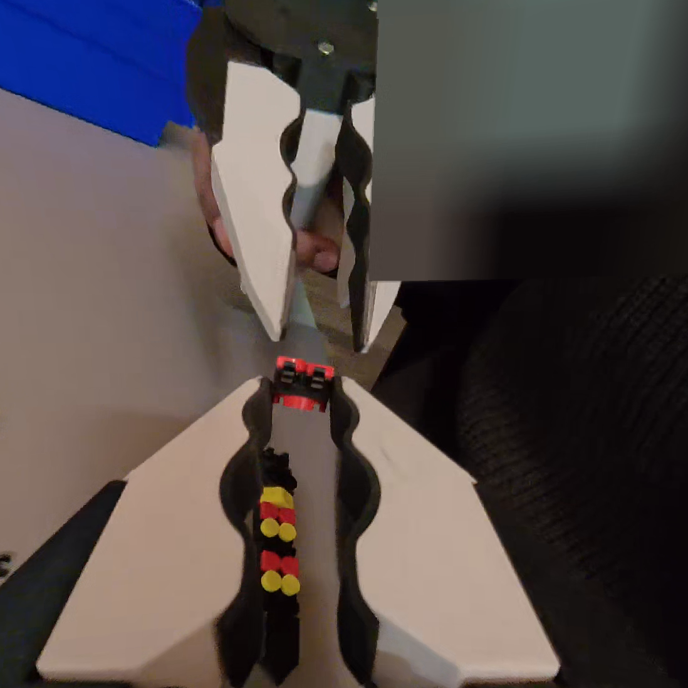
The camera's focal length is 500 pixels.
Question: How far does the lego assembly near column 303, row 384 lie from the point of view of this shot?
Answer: 13.8 cm

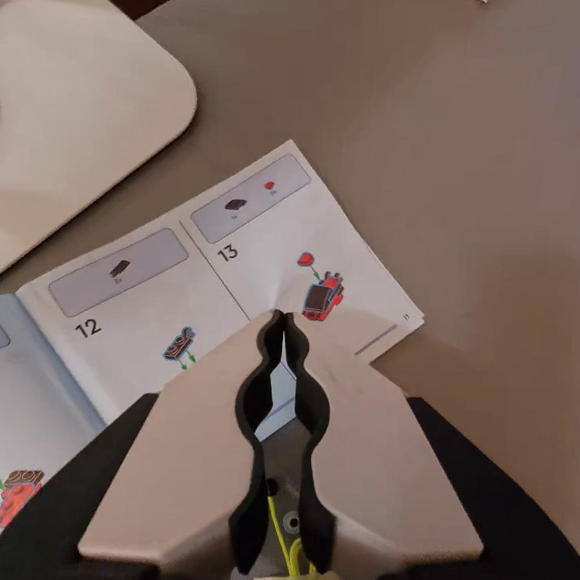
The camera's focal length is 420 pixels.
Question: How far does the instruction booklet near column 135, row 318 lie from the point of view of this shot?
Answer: 17.1 cm

